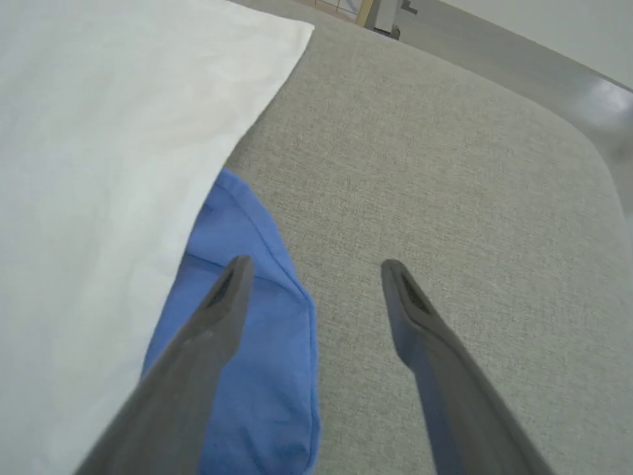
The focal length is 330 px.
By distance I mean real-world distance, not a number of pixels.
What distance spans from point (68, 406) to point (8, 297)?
56mm

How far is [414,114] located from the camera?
0.239 m

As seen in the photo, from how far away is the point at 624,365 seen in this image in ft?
0.710

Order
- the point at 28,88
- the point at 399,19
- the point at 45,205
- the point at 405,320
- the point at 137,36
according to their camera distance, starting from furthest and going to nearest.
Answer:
the point at 399,19
the point at 137,36
the point at 28,88
the point at 45,205
the point at 405,320

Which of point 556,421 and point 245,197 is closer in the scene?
point 245,197

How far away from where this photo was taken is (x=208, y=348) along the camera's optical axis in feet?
0.236

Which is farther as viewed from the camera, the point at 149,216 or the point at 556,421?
the point at 556,421

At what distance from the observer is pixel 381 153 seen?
215 mm

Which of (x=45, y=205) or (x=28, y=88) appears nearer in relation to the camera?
(x=45, y=205)

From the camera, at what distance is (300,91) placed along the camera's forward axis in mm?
219

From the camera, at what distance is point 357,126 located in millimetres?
219

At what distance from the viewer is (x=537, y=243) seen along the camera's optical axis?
0.227m

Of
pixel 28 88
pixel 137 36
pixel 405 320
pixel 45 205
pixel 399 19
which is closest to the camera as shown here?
pixel 405 320

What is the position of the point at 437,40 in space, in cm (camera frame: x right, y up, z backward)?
(32.4, 52.7, -87.2)

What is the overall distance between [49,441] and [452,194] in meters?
0.244

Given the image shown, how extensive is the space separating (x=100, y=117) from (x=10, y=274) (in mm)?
93

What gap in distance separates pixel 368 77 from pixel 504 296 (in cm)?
17.9

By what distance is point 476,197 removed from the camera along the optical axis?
0.737 feet

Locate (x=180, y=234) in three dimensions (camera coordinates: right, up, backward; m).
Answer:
(-0.068, 0.001, -0.161)

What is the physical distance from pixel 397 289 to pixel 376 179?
0.124 meters

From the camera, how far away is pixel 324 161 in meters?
0.201

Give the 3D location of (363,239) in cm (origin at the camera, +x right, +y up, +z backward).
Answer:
(2.7, -0.1, -18.8)

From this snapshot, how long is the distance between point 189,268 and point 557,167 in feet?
0.938
